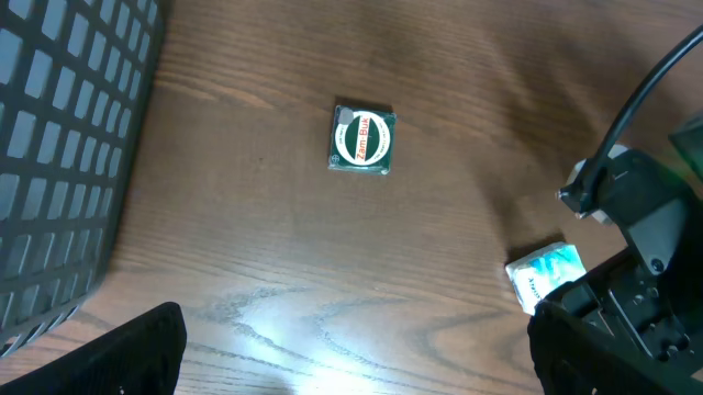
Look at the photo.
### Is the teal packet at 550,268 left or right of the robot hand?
Right.

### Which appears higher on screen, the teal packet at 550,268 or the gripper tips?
The teal packet at 550,268.

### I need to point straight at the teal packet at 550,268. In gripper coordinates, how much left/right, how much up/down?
0.201 metres to the right, 0.151 metres down.

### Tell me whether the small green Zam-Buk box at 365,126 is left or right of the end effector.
Right.

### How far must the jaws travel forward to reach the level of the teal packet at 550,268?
0.224 metres.

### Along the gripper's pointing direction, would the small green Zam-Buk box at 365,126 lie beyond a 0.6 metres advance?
No.

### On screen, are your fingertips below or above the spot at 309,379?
Above.

